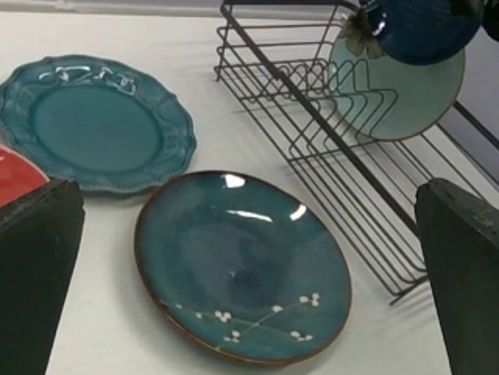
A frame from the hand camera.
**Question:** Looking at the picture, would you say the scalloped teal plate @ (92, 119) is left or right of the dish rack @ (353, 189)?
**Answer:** left

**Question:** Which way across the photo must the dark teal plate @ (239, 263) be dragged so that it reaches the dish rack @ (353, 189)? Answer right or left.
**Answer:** right

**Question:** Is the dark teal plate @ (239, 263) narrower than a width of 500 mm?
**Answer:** yes

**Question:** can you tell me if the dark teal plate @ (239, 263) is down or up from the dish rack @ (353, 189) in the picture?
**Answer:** down

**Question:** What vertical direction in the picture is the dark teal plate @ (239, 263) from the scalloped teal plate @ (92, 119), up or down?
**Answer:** down

